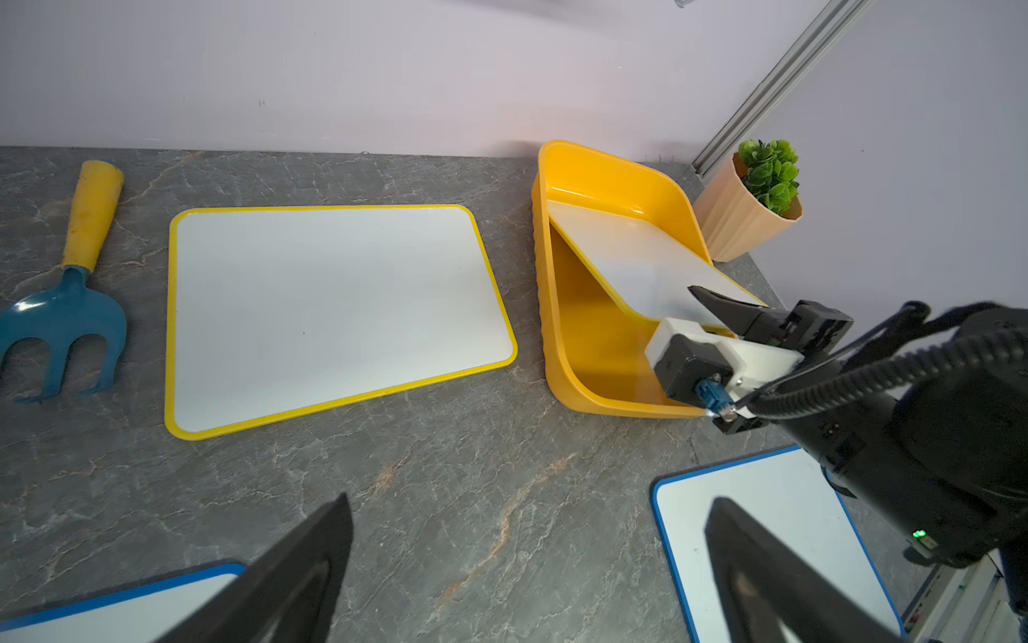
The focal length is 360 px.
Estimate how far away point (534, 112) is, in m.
0.53
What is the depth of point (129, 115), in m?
0.35
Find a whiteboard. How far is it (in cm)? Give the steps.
Pixel: (330, 306)
Edges: (337, 207), (341, 404)
Apparent size = sqrt((341 - 337)^2 + (404 - 207)^2) = 197 px
Physical size: about 20.8 cm
Distance from the camera = focal length * physical size / apparent size = 360 * 20.8 / 197 = 38.0 cm
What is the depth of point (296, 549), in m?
0.07
